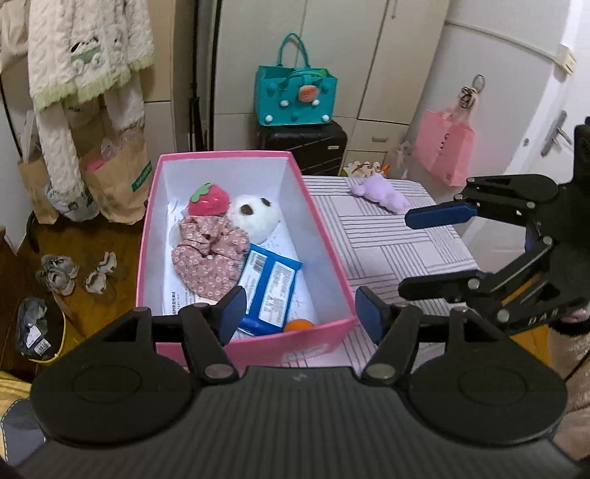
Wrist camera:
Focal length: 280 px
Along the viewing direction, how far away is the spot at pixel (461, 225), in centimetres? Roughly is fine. 106 cm.
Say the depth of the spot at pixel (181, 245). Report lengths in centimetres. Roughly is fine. 31 cm.
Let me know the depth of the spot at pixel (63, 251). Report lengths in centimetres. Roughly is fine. 98 cm.
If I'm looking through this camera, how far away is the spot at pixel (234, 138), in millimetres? 1158 mm.
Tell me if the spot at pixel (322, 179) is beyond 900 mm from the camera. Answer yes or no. No.
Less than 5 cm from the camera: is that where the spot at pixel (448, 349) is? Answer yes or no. No.
